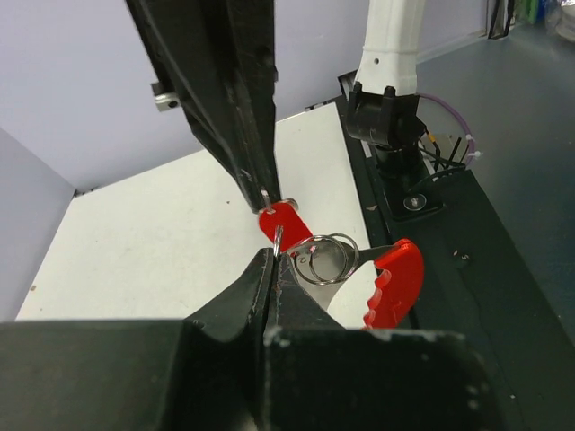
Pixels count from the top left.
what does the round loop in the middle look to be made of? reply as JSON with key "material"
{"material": "metal"}
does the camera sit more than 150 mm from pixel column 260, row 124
yes
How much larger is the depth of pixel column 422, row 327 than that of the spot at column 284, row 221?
around 198 mm
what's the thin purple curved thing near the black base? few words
a cable
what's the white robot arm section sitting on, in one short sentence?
It sits on a black jointed base.
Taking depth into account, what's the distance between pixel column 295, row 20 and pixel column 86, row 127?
around 528 mm
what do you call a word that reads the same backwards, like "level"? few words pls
a palindrome
